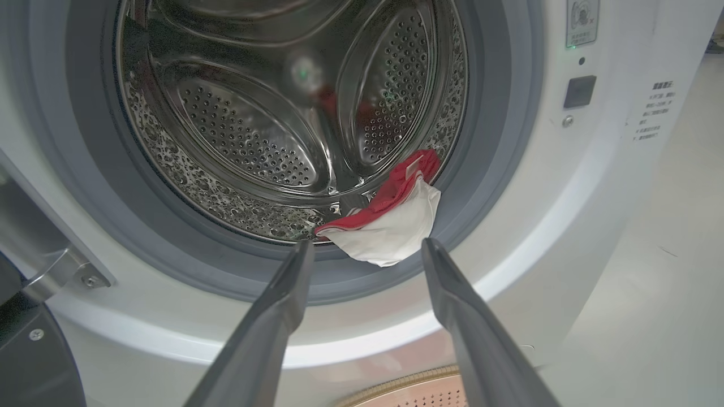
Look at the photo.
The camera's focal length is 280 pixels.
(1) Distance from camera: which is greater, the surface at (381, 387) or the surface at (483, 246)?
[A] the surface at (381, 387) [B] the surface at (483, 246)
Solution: [A] the surface at (381, 387)
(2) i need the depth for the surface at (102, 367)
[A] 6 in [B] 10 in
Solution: [B] 10 in
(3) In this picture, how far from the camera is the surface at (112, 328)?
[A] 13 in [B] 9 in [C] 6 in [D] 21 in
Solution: [B] 9 in
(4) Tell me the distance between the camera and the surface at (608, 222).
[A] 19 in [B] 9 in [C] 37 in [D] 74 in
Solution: [B] 9 in
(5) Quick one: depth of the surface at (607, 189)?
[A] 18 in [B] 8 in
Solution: [B] 8 in
